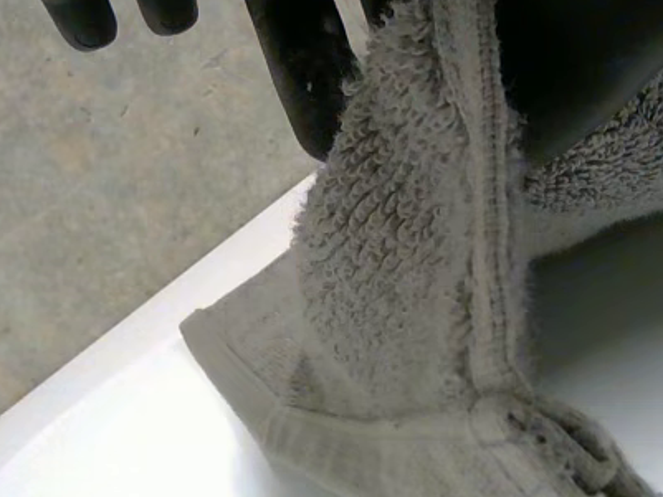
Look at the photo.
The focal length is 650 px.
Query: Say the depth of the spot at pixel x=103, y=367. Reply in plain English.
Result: Somewhere near 53.9cm.
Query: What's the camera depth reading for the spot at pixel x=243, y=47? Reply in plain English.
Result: About 61.0cm.
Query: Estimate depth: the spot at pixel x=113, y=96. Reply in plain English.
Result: Looks like 58.2cm.
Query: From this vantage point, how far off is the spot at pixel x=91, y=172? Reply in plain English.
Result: Estimated at 58.7cm.
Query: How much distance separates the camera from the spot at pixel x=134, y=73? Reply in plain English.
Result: It's 58.4cm away.
